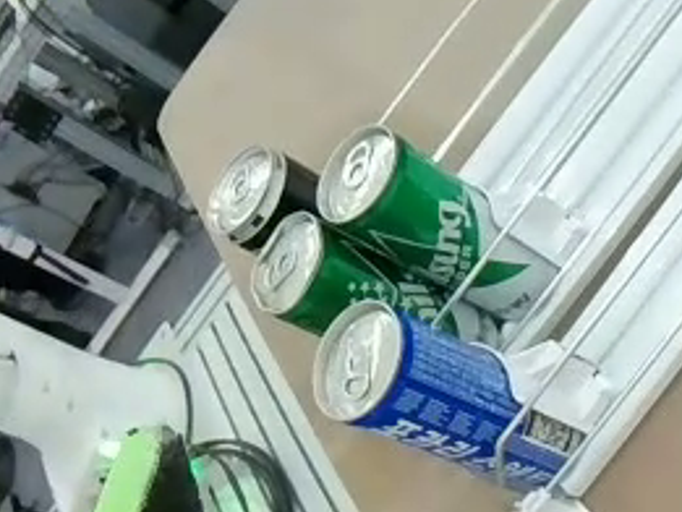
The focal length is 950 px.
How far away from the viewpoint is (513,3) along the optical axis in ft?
2.110

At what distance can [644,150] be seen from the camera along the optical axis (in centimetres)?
49.3

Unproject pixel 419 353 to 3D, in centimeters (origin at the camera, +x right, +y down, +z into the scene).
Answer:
(3.0, 3.9, 37.7)

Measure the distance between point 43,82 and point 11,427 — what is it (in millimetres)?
2087

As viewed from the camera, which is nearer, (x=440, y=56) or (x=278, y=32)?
(x=440, y=56)

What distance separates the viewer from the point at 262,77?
0.884 m

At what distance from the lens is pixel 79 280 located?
2.847 m

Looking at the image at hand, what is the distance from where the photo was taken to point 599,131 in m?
0.523

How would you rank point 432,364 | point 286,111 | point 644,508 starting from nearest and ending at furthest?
point 432,364, point 644,508, point 286,111

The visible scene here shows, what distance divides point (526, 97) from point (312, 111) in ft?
0.819

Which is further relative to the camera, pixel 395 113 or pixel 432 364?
pixel 395 113

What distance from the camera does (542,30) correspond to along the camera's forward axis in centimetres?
60.8

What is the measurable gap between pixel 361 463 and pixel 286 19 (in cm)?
48.7

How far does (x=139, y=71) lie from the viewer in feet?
8.974

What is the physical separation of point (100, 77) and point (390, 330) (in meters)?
2.702

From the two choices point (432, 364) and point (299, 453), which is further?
point (299, 453)

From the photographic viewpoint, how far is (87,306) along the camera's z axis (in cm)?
306.2

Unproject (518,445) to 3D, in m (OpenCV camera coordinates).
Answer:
(0.077, 0.086, 0.418)

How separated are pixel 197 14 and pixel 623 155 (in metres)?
2.588

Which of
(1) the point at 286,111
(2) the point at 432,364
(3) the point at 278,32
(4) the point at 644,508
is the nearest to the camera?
(2) the point at 432,364

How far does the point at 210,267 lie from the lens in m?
2.631

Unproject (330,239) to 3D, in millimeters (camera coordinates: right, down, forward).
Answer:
(-5, -8, 443)

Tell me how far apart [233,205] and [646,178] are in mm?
219
